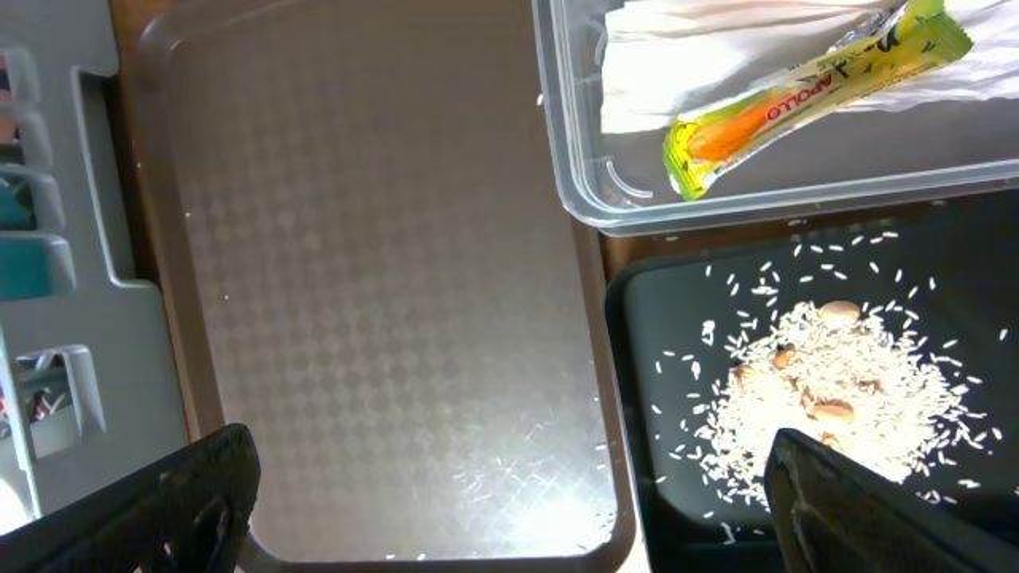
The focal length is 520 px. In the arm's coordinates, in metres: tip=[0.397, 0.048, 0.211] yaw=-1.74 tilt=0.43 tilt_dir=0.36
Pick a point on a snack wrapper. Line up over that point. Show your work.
Snack wrapper: at (914, 40)
Spot straight below the gripper: (589, 324)
Gap right in the picture ≈ 0.143 m
Gap up in the picture ≈ 0.136 m
Picture right, in the arm's axes = (cos(yaw), sin(yaw)) = (cos(-1.74), sin(-1.74)) = (-0.168, -0.986)
Picture up, in the arm's axes = (-sin(yaw), cos(yaw)) = (0.986, -0.168)
Move = gap right * picture right + gap up * picture up = 0.143 * (-0.168, -0.986) + 0.136 * (0.986, -0.168) = (0.110, -0.164) m
New position = tip + move = (0.397, 0.048) + (0.110, -0.164) = (0.507, -0.116) m
Length of the move = sqrt(0.110^2 + (-0.164)^2) = 0.197 m
Already lined up (within 0.02 m)? 0.197 >= 0.02, so no
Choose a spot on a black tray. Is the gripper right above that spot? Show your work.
Black tray: at (952, 245)
Spot straight below the gripper: (589, 324)
Gap right in the picture ≈ 0.180 m
Gap up in the picture ≈ 0.047 m
Picture right, in the arm's axes = (cos(yaw), sin(yaw)) = (cos(-1.74), sin(-1.74)) = (-0.168, -0.986)
Picture up, in the arm's axes = (-sin(yaw), cos(yaw)) = (0.986, -0.168)
Move = gap right * picture right + gap up * picture up = 0.180 * (-0.168, -0.986) + 0.047 * (0.986, -0.168) = (0.016, -0.185) m
New position = tip + move = (0.397, 0.048) + (0.016, -0.185) = (0.413, -0.137) m
Length of the move = sqrt(0.016^2 + (-0.185)^2) = 0.186 m
Lined up (within 0.02 m)? 0.186 >= 0.02, so no
